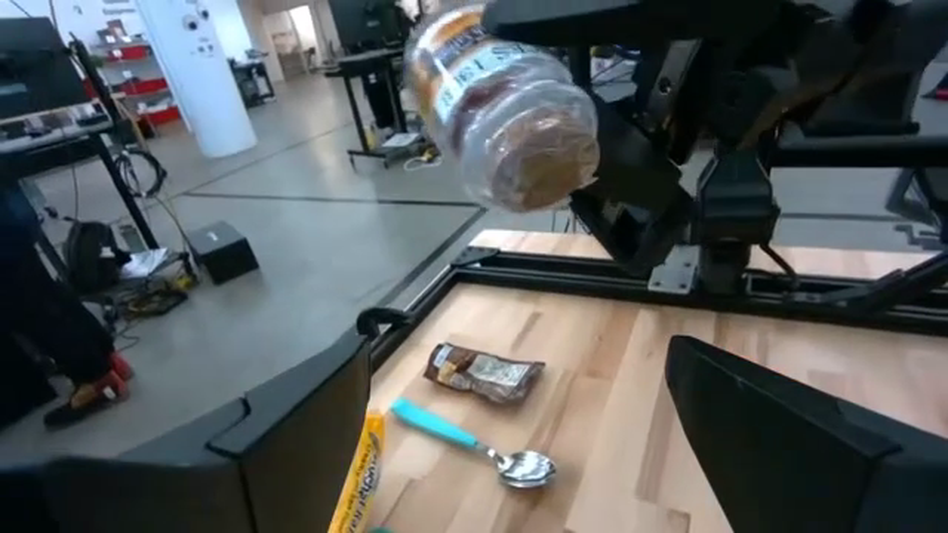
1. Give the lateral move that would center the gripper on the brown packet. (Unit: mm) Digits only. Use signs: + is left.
25
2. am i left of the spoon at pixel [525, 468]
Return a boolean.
True
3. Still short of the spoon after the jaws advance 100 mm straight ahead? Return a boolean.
True
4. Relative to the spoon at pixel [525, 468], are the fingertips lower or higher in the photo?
Higher
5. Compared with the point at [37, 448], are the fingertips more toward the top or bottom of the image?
Top
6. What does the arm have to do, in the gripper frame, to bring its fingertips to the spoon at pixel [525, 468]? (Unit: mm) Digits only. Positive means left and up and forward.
(-29, -244, 232)
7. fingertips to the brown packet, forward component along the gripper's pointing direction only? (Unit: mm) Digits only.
367
